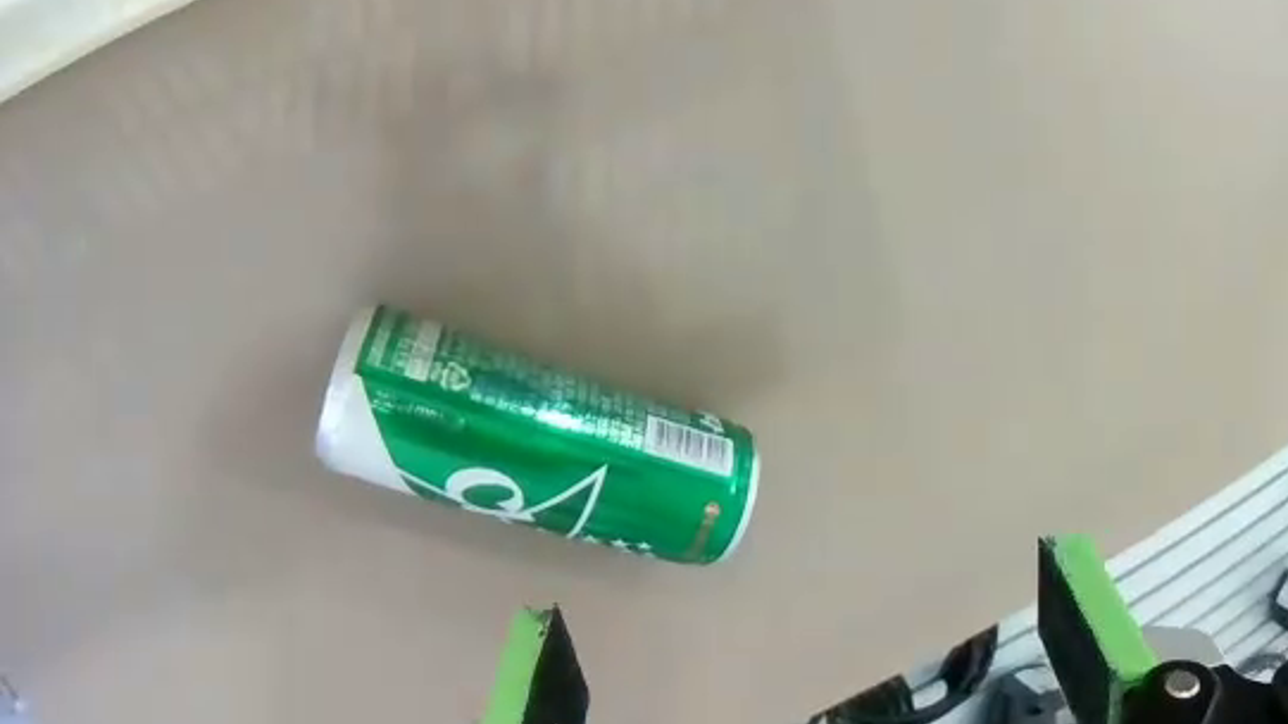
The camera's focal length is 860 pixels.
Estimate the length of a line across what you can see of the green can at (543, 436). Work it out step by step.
True size ≈ 4.9 cm
Endpoints: (517, 523), (564, 373)
Apparent size = √((564 - 517)² + (523 - 373)²) = 157 px
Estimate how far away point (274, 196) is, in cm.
25.1
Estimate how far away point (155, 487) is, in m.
0.253
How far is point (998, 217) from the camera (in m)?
0.337
